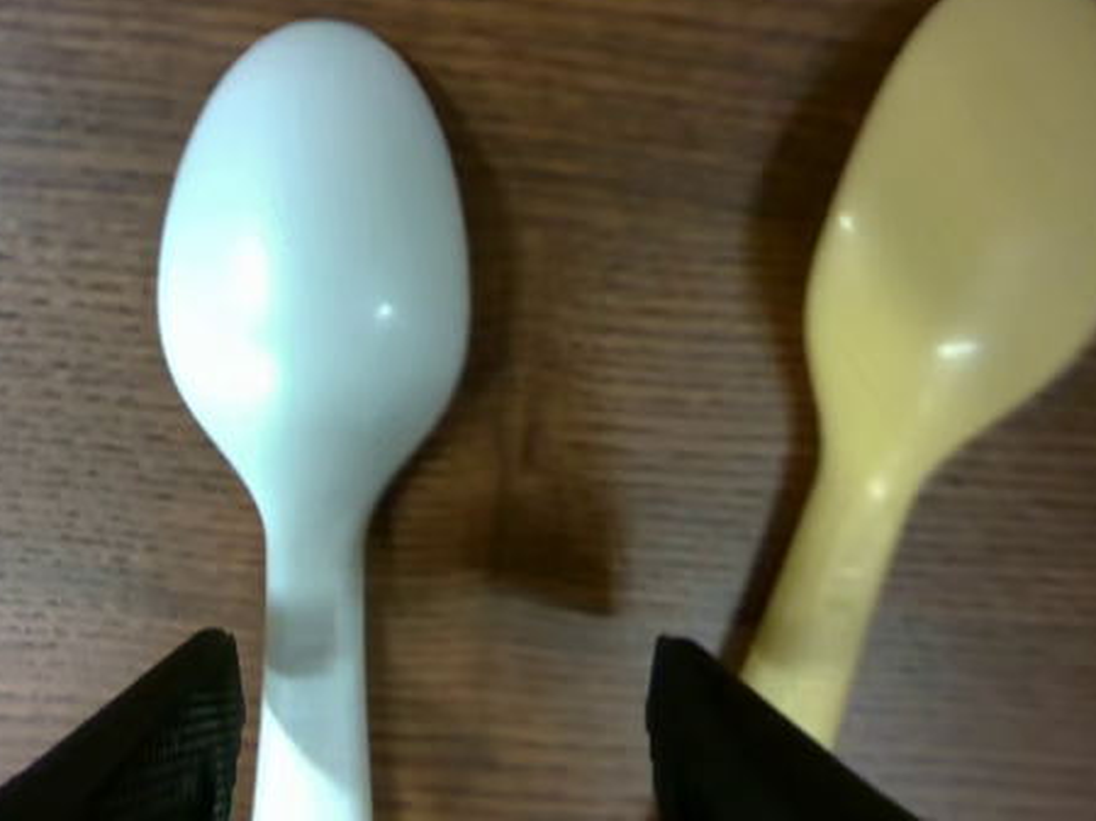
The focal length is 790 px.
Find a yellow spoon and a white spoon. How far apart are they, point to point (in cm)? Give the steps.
Yellow spoon: pixel (977, 247), depth ≈ 8.1 cm
White spoon: pixel (312, 269), depth ≈ 8.0 cm
Gap in the image plane ≈ 6.9 cm
Depth gap = 8.1 - 8.0 = 0.1 cm
Total distance = √(gap in the image plane² + depth gap²) = √(6.9² + 0.1²) = 6.9 cm
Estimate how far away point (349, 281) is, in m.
0.08
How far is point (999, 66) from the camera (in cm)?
7.9
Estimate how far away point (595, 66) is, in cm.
8.7
